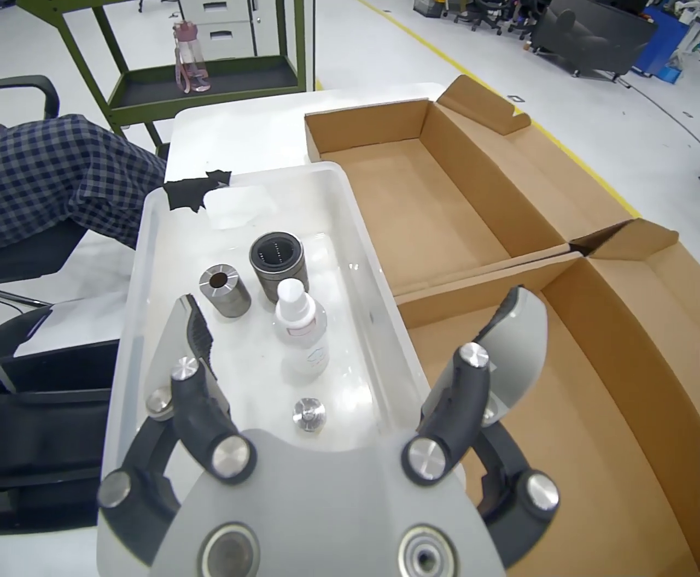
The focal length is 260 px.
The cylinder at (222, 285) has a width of 0.036 m.
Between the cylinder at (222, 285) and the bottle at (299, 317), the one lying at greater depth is the cylinder.
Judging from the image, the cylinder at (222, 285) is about 0.059 m long.
